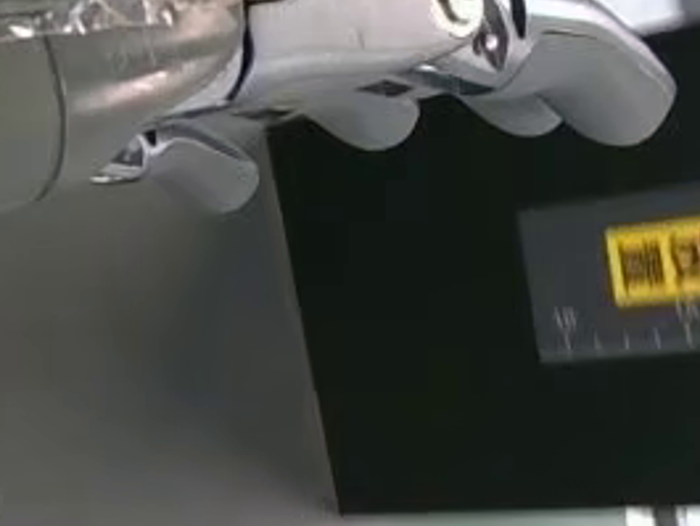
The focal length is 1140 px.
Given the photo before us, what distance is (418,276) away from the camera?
1.316 feet

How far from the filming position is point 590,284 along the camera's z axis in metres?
0.366

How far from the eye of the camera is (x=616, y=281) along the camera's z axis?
36.2 cm

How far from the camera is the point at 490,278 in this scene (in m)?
0.385

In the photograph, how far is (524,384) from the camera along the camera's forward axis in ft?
1.254

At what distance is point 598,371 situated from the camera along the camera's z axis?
14.48 inches

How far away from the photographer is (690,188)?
347mm
